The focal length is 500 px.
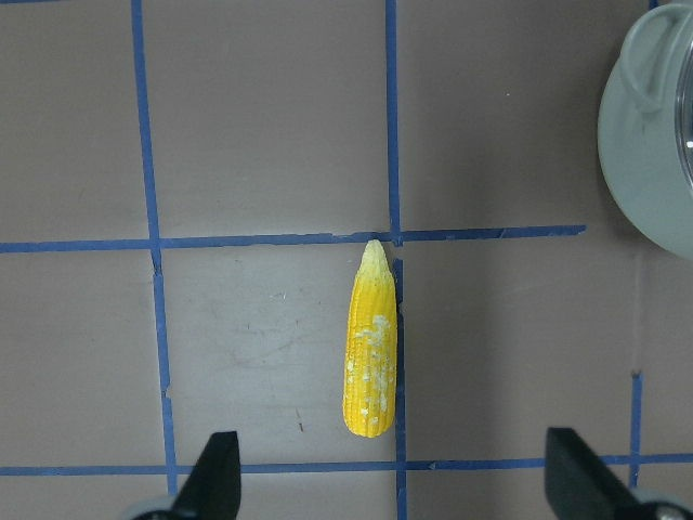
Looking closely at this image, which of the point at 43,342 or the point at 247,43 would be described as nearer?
the point at 247,43

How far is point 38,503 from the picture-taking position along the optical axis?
0.535 m

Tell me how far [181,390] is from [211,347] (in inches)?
2.23

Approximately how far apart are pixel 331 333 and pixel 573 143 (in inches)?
11.70

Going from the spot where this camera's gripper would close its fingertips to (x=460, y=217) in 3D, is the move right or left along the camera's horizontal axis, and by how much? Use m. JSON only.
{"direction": "right", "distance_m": 0.096}

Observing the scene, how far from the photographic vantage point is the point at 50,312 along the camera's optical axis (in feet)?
1.668

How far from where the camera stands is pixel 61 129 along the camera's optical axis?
0.486 m

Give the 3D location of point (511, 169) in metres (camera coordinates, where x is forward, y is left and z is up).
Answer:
(0.483, -0.156, 0.089)

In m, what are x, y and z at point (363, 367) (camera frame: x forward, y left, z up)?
(0.459, -0.013, -0.097)

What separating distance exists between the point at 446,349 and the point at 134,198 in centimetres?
34.3

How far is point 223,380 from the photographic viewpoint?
514 mm

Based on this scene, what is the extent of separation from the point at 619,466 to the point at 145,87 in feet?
1.993

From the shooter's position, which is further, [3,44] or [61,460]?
[61,460]

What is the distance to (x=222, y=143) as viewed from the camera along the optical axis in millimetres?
485

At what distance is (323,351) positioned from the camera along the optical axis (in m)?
0.509

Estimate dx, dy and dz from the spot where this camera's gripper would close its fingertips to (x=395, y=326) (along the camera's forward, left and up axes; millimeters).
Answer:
(313, -31, -3)

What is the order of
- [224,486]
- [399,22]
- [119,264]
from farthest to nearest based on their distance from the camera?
[119,264], [399,22], [224,486]

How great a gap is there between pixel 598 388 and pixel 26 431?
59.3cm

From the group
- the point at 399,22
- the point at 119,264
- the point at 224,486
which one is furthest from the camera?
the point at 119,264

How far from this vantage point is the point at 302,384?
0.514 metres

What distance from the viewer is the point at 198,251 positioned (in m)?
0.498

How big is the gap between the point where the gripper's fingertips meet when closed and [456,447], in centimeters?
39.5

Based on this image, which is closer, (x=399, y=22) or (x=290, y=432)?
(x=399, y=22)

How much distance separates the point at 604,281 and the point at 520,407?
0.499 ft

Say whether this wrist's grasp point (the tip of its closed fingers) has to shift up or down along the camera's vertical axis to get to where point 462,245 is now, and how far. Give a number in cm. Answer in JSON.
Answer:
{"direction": "up", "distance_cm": 7.4}

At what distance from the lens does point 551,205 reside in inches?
19.13

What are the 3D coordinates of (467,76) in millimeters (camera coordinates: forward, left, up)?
(473, -111, 175)
